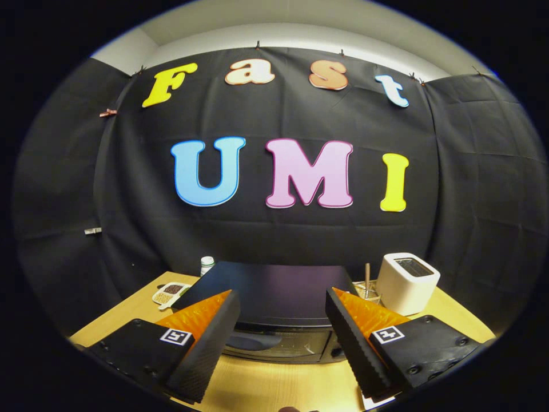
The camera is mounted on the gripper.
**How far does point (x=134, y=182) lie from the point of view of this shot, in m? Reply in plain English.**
0.692 m.

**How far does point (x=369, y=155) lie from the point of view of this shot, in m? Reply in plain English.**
0.737 m.

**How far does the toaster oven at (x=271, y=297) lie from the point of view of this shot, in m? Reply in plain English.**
0.288 m.

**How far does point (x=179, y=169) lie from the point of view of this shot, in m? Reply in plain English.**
0.719 m.

